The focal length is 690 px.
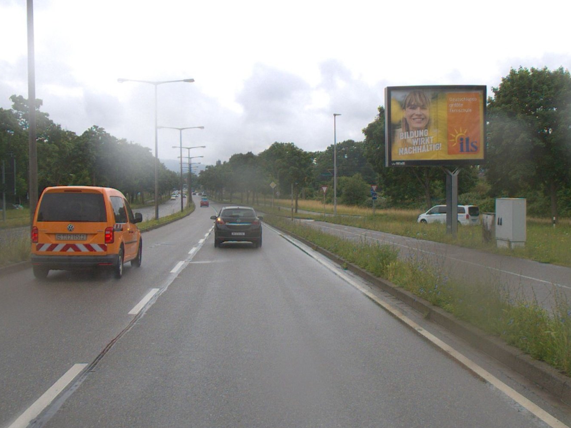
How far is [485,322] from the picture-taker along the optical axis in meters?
8.10

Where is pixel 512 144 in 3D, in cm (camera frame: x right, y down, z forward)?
(1706, -498, 5248)

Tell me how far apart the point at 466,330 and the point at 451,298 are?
5.19 ft

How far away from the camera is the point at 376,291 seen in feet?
41.0

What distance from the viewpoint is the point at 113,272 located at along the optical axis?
1310 cm

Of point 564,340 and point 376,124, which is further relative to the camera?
point 376,124

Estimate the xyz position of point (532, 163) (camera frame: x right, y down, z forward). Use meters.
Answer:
(18.55, -3.63, 52.59)

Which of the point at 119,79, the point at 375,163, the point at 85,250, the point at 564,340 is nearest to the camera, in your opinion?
the point at 564,340

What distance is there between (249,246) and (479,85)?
10.4 metres

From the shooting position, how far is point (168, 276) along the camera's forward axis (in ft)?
46.1

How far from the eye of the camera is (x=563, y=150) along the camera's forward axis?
5163 cm

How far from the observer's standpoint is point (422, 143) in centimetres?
2588

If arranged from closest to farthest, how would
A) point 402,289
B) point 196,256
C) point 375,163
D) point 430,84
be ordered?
1. point 402,289
2. point 196,256
3. point 430,84
4. point 375,163

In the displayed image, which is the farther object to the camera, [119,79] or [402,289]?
[119,79]

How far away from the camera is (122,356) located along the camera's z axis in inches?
270

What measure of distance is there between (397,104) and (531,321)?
19370 mm

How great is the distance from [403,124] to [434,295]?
54.2ft

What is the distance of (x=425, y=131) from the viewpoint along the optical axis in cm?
2588

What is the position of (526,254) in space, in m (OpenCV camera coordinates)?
(5.78, 0.93, 16.81)

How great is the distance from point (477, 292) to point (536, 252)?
844cm

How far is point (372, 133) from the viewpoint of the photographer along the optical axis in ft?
203

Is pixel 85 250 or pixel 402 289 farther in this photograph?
pixel 85 250

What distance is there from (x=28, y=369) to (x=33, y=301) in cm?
435
